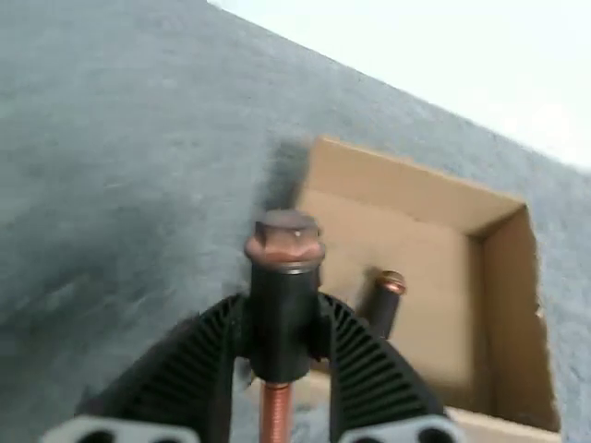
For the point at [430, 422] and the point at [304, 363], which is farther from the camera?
Farther: the point at [304, 363]
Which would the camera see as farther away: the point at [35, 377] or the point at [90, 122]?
The point at [90, 122] sits farther back.
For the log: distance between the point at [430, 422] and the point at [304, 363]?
Around 4.6 centimetres, point to point.
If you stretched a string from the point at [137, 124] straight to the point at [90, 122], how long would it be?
I'd say 3.0 centimetres.
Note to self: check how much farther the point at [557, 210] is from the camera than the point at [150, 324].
The gap is 13.5 centimetres.
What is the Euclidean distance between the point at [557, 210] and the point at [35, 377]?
roughly 39.6 centimetres
